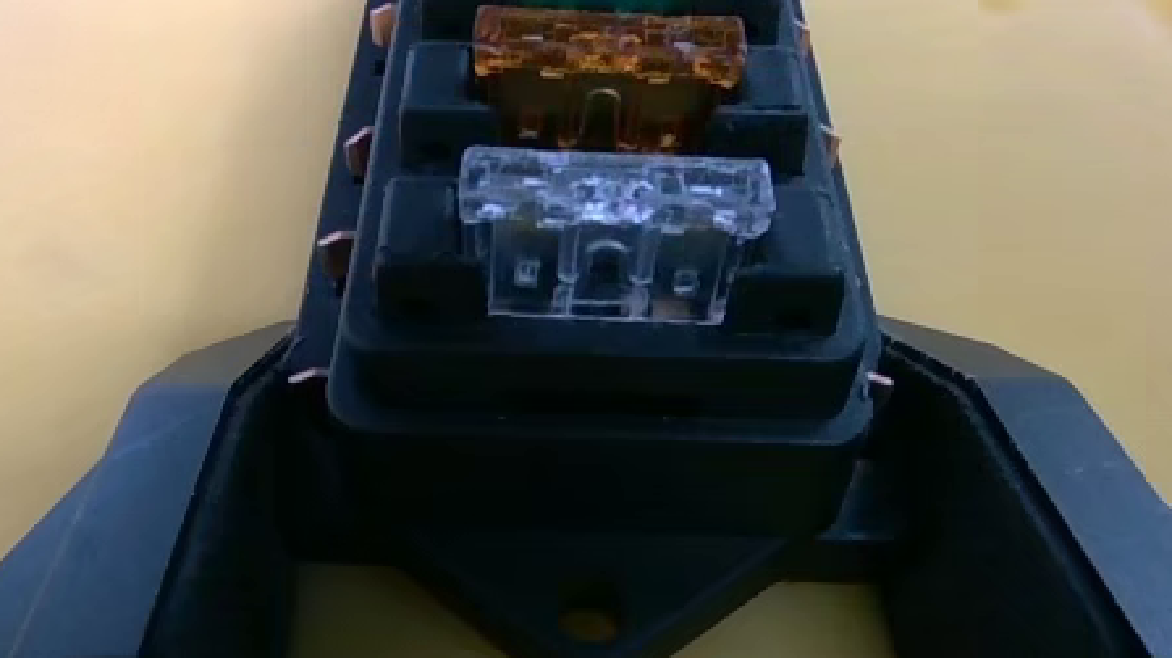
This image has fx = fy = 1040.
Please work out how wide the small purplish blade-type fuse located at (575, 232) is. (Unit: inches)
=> Close to 0.5 in.
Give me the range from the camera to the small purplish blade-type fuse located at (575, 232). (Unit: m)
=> 0.074 m or so.
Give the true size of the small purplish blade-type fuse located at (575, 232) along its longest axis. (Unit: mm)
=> 21 mm end to end.
